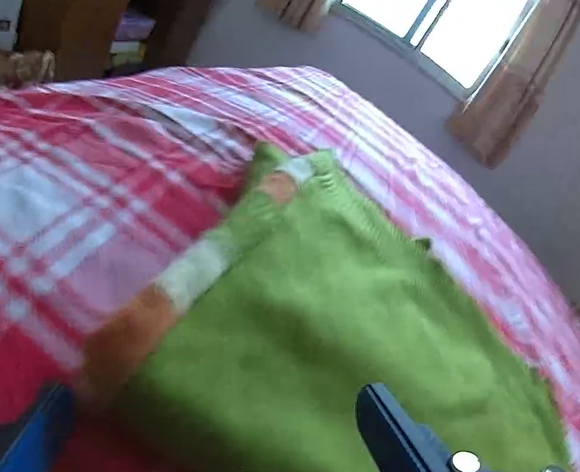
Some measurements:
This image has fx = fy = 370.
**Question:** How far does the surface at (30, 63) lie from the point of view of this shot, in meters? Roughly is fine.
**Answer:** 0.98 m

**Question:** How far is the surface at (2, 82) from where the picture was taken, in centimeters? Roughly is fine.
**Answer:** 92 cm

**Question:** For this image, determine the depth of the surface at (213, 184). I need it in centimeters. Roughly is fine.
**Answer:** 21 cm

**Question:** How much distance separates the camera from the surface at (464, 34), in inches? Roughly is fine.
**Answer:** 70 in

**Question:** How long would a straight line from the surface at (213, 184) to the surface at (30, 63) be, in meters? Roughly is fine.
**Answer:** 1.32 m

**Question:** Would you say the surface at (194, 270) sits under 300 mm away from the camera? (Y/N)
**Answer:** Y

